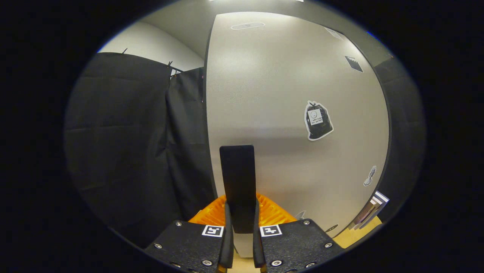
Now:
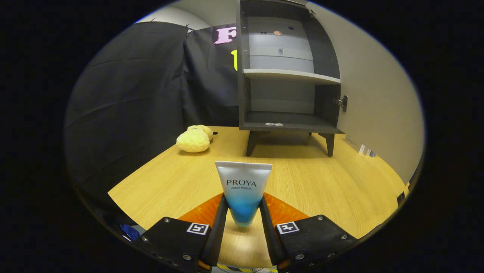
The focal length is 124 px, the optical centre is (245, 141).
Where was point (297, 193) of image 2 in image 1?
out of view
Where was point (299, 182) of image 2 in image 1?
out of view
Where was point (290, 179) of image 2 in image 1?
out of view
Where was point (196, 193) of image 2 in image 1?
out of view
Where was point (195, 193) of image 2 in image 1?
out of view
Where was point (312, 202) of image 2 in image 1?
out of view
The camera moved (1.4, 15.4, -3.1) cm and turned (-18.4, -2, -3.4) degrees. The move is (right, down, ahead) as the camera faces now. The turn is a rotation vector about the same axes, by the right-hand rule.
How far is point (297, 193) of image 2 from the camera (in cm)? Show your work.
Same point in image 1: out of view, so can't triangulate
Depth ≈ 11.7 cm
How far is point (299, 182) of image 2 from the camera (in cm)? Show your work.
Same point in image 1: out of view, so can't triangulate
Depth ≈ 13.3 cm
